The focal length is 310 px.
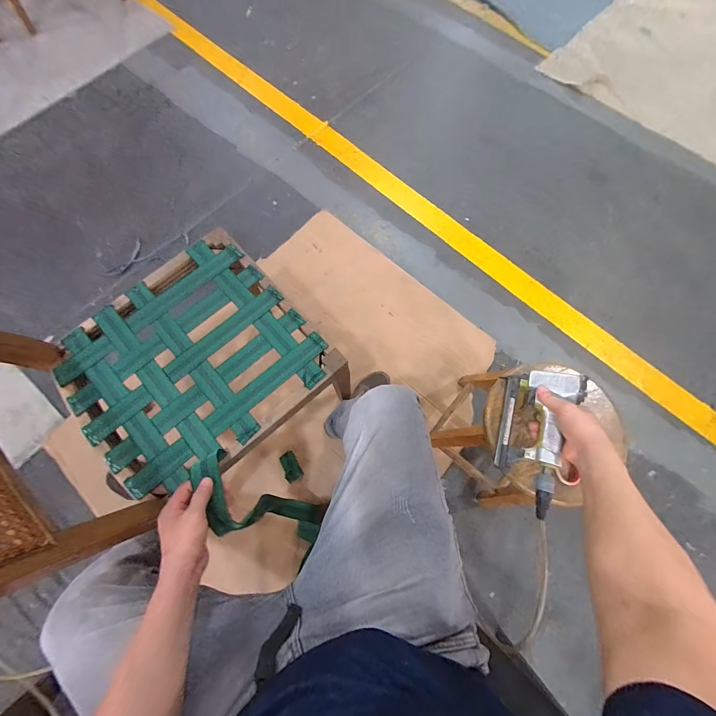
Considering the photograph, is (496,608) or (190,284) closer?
(190,284)

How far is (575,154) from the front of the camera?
4.627ft

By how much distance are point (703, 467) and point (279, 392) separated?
1348 mm

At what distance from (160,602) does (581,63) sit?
2.593 metres

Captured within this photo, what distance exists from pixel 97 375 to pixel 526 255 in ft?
4.787

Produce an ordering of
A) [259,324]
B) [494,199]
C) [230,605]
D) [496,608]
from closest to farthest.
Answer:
[230,605], [259,324], [496,608], [494,199]

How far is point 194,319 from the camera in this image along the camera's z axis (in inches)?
26.02

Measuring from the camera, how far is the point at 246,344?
64.7 cm

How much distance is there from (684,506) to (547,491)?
0.911 m

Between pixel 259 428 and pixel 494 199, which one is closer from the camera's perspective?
pixel 259 428

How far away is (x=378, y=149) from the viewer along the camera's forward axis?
1.431 m

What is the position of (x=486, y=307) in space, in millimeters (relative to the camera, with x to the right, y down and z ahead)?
(500, -199, 1210)

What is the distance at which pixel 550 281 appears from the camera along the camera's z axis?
1.234 m

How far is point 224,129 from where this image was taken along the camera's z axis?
1.415m

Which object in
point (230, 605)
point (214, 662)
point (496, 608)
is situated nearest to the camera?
point (214, 662)

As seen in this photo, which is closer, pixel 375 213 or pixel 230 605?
pixel 230 605

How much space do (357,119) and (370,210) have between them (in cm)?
52.4

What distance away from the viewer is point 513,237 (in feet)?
4.313

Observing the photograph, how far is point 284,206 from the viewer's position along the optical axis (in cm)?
129.9

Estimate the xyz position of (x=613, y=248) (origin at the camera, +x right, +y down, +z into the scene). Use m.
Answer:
(1.020, -0.440, 1.239)

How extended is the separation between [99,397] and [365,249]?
0.933 m

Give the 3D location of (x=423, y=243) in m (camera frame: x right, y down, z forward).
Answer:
(0.265, -0.464, 1.255)

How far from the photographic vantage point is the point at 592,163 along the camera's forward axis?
1.392 m
